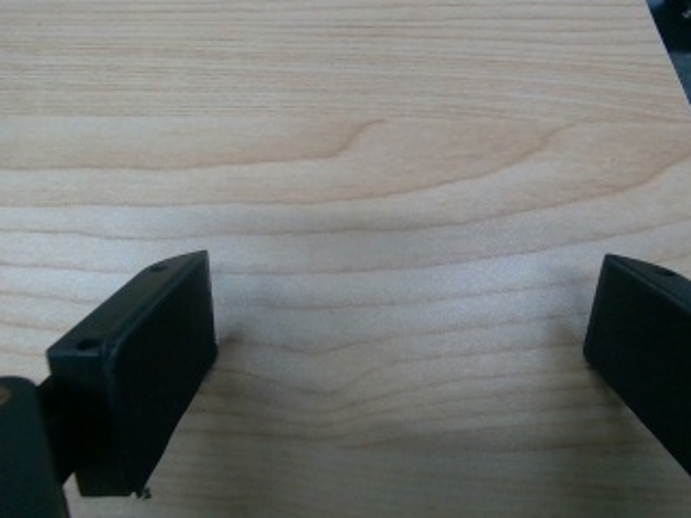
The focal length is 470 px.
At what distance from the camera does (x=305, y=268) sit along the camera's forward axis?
0.113m

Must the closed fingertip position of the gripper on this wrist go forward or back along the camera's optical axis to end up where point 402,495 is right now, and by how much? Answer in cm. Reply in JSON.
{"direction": "back", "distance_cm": 2.1}

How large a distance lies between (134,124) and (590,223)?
0.126 meters

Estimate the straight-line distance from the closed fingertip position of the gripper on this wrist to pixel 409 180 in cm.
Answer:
3.0

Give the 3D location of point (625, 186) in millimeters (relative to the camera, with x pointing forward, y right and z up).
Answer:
(122, 74, 19)

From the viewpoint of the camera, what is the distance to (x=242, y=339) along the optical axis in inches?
4.15

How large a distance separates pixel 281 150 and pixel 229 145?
0.014m

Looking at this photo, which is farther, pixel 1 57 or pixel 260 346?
pixel 1 57

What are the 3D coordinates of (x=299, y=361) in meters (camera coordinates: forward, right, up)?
(0.103, -0.010, -0.022)

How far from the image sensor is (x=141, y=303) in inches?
2.69

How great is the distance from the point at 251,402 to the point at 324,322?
0.076ft

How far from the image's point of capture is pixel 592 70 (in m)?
0.142

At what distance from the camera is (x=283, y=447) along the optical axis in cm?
9.5

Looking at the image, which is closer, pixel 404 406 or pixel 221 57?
pixel 404 406

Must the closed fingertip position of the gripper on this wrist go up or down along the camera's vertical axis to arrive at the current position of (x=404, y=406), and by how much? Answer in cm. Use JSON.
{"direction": "down", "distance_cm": 2.5}

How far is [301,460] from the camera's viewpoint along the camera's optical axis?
0.309 ft

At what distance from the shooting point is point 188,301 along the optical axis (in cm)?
7.8

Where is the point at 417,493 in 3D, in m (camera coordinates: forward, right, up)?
(0.091, 0.014, -0.046)

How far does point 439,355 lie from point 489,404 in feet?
0.047

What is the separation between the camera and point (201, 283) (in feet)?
0.274

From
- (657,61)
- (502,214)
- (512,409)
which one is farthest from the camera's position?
(657,61)

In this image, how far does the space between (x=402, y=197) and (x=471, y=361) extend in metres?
0.045

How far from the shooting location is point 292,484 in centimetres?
9.2

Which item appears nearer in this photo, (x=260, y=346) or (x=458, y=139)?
(x=260, y=346)

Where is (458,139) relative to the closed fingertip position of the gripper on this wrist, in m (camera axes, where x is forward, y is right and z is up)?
(0.018, 0.021, 0.040)

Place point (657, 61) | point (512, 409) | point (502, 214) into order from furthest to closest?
point (657, 61) > point (502, 214) > point (512, 409)

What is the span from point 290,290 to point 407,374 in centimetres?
3.3
